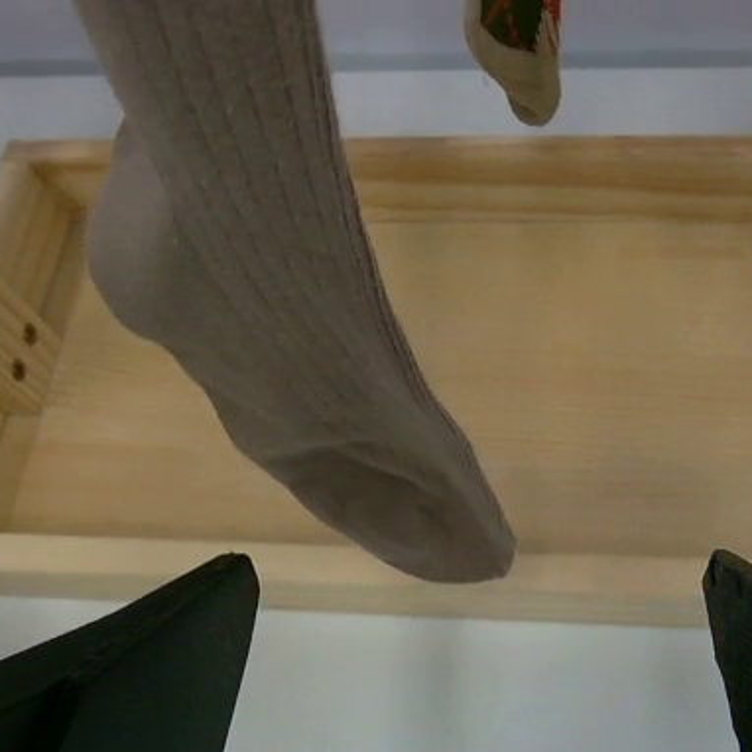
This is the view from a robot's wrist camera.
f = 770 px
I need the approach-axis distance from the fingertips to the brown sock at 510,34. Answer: That'd be 179 millimeters.
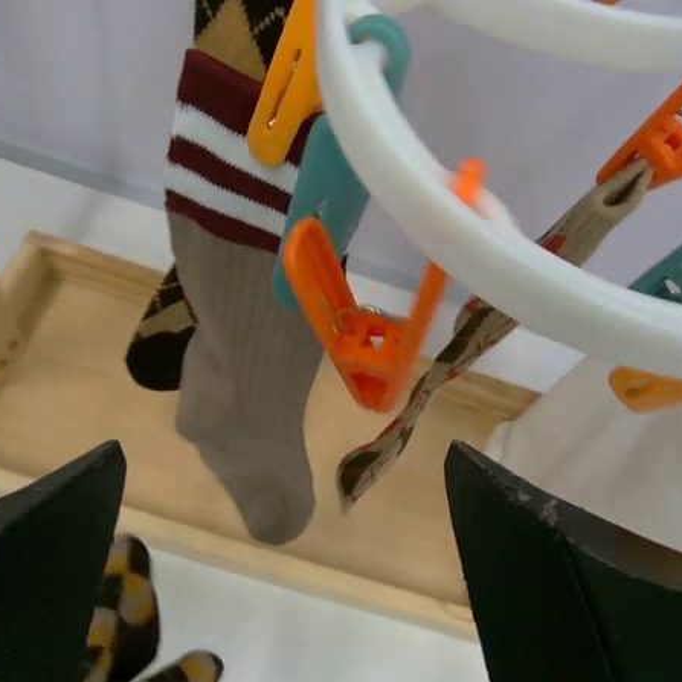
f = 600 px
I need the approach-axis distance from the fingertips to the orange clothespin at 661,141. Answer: That'd be 91 millimeters.
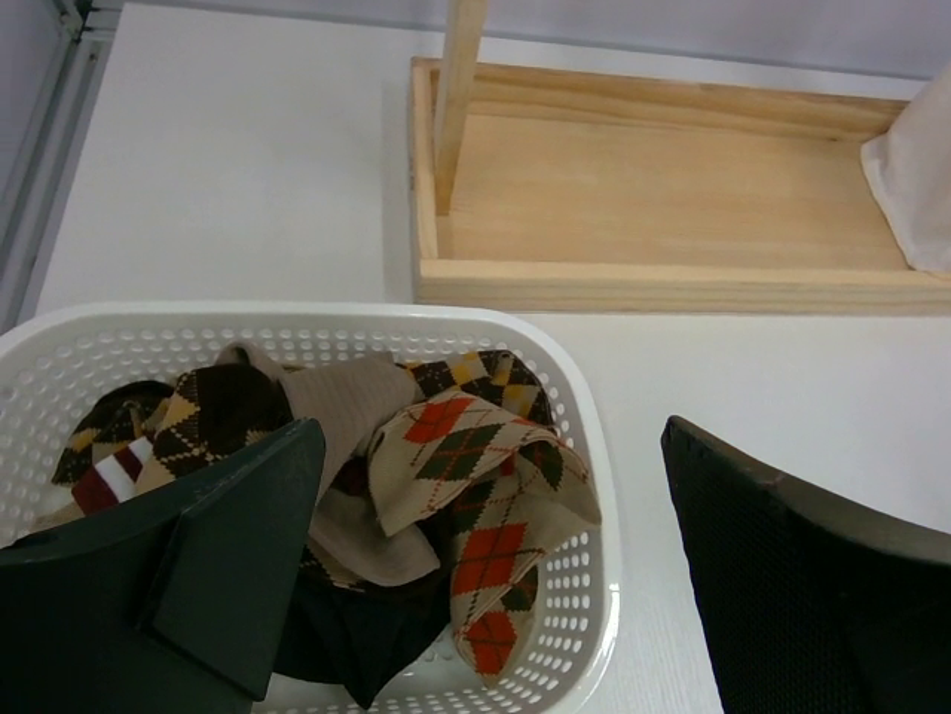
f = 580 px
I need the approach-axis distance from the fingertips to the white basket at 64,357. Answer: That'd be 132 millimeters.
